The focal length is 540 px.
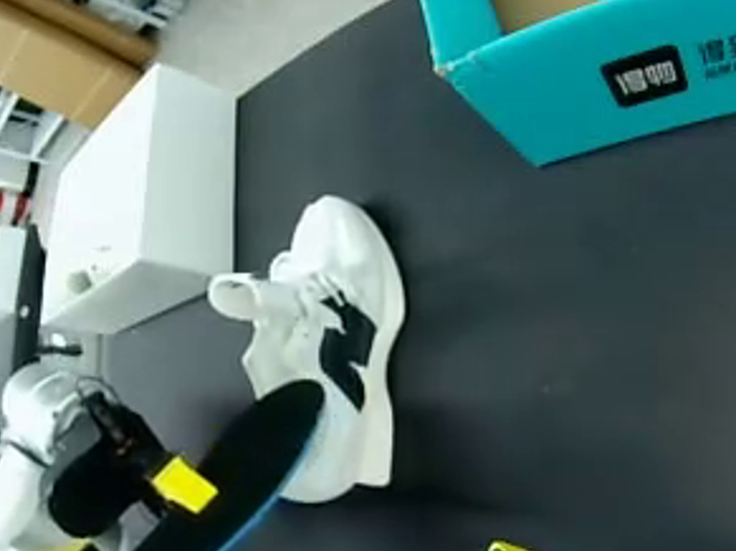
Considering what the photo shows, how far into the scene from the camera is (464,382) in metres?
0.442

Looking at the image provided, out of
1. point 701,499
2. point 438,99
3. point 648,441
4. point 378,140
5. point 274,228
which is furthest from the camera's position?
point 274,228

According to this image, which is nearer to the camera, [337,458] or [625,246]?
[625,246]

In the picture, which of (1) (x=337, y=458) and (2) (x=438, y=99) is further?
(2) (x=438, y=99)

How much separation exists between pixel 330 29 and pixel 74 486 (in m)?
2.035

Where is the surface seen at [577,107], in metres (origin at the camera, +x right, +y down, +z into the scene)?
(0.153, -0.125, 0.356)

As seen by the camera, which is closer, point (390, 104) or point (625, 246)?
point (625, 246)

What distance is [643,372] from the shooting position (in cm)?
35.0

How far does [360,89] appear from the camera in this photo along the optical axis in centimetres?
60.8

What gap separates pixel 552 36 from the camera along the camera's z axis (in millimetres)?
290

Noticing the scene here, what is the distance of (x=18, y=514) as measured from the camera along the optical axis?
416mm

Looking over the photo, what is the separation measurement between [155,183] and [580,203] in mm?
476

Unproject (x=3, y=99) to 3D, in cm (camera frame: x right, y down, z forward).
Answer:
(-309.3, -171.1, 376.4)

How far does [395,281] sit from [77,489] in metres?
0.330

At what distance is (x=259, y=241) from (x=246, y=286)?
0.247 meters

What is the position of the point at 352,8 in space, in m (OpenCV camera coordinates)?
(-0.029, -1.069, 1.951)

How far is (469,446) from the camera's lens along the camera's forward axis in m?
0.424

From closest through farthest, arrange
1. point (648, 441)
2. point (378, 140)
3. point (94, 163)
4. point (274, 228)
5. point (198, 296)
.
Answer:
1. point (648, 441)
2. point (378, 140)
3. point (274, 228)
4. point (198, 296)
5. point (94, 163)

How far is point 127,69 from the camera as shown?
317.1cm

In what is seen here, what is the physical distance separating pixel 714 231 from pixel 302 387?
337mm

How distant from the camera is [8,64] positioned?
2829 mm

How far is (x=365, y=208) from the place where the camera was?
561 millimetres

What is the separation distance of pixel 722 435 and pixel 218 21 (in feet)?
9.910
